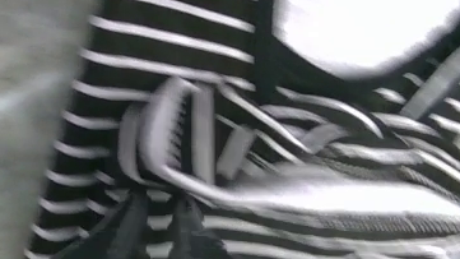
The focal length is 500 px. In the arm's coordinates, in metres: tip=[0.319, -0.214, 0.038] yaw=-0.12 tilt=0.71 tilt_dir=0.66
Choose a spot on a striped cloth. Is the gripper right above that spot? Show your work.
Striped cloth: pixel (338, 186)
Spot straight below the gripper: (151, 194)
Gap right in the picture ~ 0.068 m
Gap up in the picture ~ -0.010 m
Picture right, in the arm's axes = (cos(yaw), sin(yaw)) = (cos(-0.12), sin(-0.12)) = (0.993, -0.120)
Picture up, in the arm's axes = (-sin(yaw), cos(yaw)) = (0.120, 0.993)
Move = gap right * picture right + gap up * picture up = 0.068 * (0.993, -0.120) + (-0.010) * (0.120, 0.993) = (0.066, -0.018) m
Target = tip + move = (0.319, -0.214) + (0.066, -0.018) = (0.385, -0.232) m
Distance to move = sqrt(0.066**2 + (-0.018)**2) = 0.068 m
Lined up (within 0.02 m)? 0.068 >= 0.02, so no
